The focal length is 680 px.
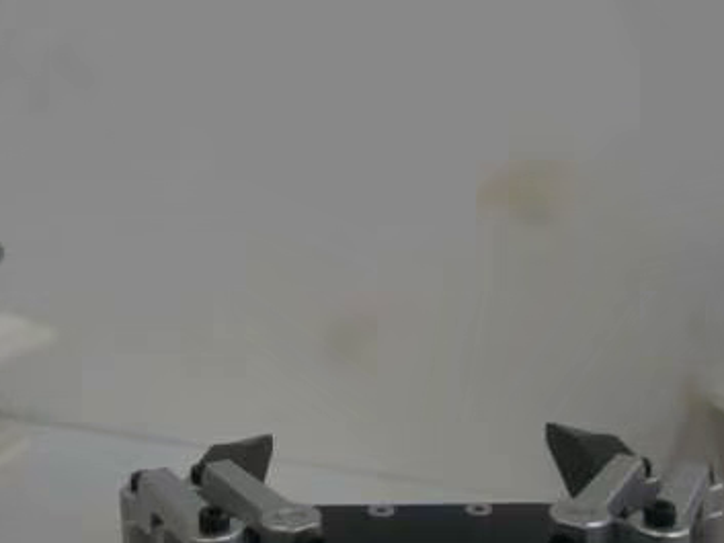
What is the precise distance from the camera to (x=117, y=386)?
0.699 meters

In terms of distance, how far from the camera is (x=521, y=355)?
27.85 inches

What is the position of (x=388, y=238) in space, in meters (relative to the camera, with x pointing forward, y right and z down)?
(0.695, 0.028, -0.033)

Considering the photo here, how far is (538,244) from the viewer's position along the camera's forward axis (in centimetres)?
69.7

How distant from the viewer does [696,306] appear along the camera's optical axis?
2.317ft

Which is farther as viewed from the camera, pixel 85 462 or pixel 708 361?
pixel 708 361

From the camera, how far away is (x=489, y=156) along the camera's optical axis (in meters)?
0.688

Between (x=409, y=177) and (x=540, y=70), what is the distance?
170 millimetres

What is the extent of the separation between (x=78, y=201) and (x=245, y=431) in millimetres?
286

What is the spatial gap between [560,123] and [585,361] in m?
0.250

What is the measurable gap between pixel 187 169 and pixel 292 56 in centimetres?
15.3

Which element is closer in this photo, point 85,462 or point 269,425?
point 85,462

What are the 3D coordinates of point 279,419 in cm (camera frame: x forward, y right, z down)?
(70.8, -8.5, 15.5)

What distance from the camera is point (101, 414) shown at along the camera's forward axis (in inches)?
27.49

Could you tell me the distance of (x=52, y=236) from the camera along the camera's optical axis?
0.682 meters

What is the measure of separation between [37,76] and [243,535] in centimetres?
64.2

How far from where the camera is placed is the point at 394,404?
2.327ft

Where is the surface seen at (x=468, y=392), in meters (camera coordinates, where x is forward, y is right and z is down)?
(0.710, 0.113, 0.128)

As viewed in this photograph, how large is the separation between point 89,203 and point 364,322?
0.300 meters

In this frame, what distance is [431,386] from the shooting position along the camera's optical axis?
70.8 centimetres

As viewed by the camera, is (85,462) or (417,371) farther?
(417,371)
